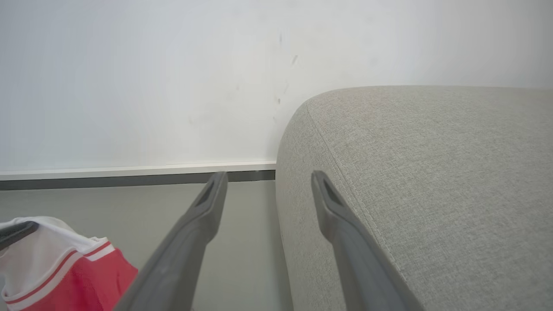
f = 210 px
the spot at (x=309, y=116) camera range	29.7 centimetres
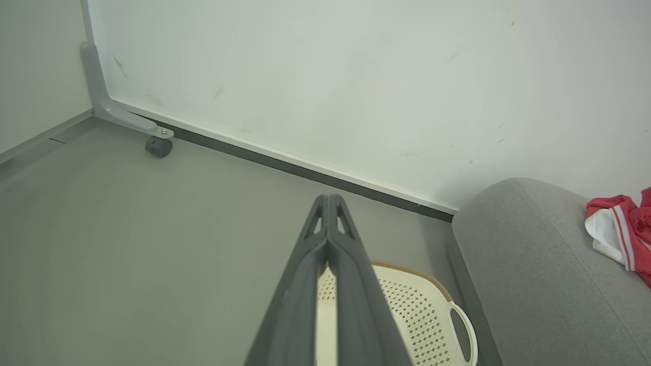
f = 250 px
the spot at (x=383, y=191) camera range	81.3 centimetres
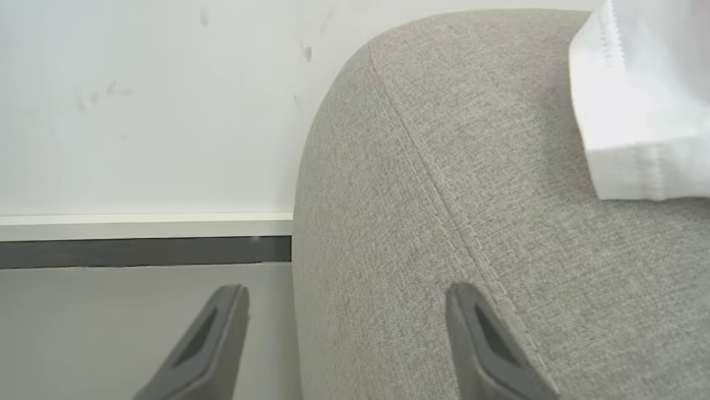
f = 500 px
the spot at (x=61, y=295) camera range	51.9 centimetres
